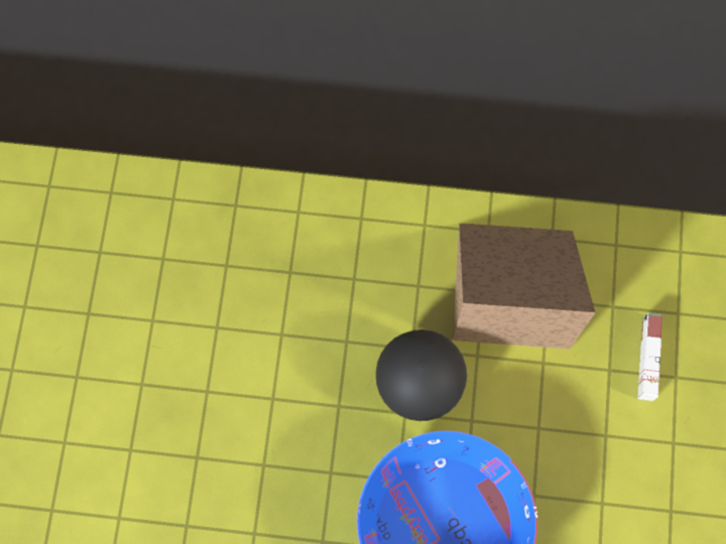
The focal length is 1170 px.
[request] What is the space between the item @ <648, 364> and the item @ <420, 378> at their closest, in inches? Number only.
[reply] 4.4
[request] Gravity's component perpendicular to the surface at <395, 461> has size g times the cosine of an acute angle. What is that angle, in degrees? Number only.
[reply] 75
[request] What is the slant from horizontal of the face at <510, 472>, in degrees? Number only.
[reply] 76
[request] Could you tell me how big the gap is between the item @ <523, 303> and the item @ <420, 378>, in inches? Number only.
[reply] 0.3
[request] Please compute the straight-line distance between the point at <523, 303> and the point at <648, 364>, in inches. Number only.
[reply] 4.5
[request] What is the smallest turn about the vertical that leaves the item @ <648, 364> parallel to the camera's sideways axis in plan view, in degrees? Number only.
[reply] 83
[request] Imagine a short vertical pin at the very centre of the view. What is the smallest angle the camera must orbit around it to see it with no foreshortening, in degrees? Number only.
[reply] 73
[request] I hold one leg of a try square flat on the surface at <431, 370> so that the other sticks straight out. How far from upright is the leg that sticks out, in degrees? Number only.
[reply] 11
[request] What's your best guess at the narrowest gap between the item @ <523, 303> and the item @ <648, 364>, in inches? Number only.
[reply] 1.8
